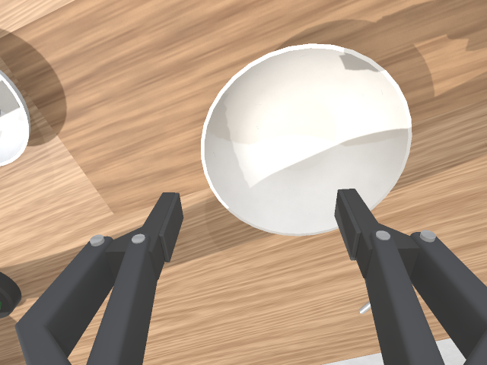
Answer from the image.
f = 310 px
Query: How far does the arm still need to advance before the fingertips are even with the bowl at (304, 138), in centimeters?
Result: 17.3 centimeters more.
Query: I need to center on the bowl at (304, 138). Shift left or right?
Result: Confirmed: right.
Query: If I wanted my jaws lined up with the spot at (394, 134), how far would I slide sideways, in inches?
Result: Roughly 4.8 inches to the right for the spot at (394, 134).
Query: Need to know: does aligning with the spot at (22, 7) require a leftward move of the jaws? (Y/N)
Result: Y
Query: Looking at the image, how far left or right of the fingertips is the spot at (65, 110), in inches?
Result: Estimate: 7.4 inches to the left.
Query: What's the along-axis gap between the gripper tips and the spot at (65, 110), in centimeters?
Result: About 17.8 centimeters along the axis.
